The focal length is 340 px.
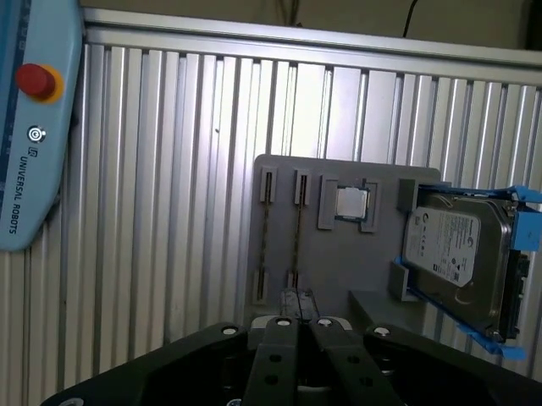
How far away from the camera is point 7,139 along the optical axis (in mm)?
331

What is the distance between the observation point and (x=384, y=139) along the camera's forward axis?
1.211ft

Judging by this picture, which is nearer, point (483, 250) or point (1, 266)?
point (483, 250)

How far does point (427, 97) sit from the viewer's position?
0.37m

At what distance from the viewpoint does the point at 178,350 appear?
9.5 centimetres

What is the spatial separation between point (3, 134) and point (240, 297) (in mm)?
297

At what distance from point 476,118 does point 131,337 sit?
0.47 meters

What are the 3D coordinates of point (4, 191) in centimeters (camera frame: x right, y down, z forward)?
(-27.0, -1.6, 33.5)

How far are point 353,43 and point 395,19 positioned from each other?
183 mm

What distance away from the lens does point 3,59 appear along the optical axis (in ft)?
1.05

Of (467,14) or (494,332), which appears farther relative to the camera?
(467,14)

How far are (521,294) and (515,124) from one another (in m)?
0.23

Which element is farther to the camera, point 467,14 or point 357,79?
point 467,14

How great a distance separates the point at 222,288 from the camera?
0.38 m

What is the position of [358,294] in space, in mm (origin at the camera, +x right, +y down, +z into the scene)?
(95, 96, 366)

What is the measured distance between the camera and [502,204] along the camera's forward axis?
233mm

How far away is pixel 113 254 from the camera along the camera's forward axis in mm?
374
